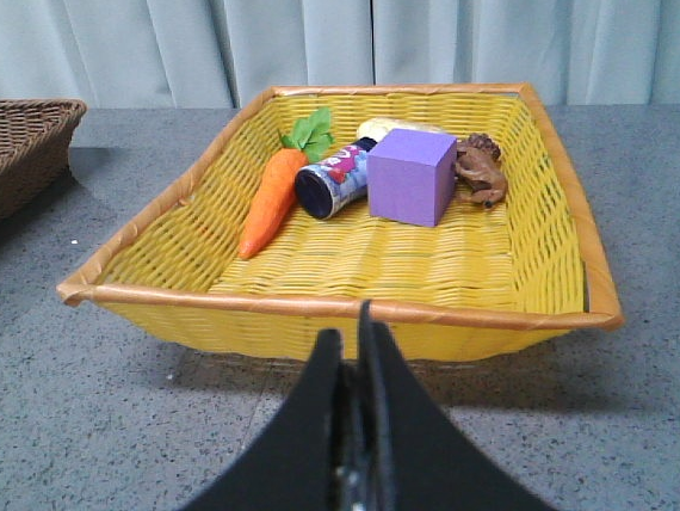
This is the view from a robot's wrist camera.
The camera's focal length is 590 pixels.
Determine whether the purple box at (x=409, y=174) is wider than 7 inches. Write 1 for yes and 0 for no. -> 0
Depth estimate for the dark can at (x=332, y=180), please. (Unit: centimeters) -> Roughly 49.2 centimeters.
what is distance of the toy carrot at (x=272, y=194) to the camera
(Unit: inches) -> Roughly 19.6 inches.
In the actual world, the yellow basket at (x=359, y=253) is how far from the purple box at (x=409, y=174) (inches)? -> Roughly 3.0 inches.
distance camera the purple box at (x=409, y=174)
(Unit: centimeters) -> Roughly 47.2 centimeters.
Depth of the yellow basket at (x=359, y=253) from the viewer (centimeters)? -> Roughly 45.9 centimeters.
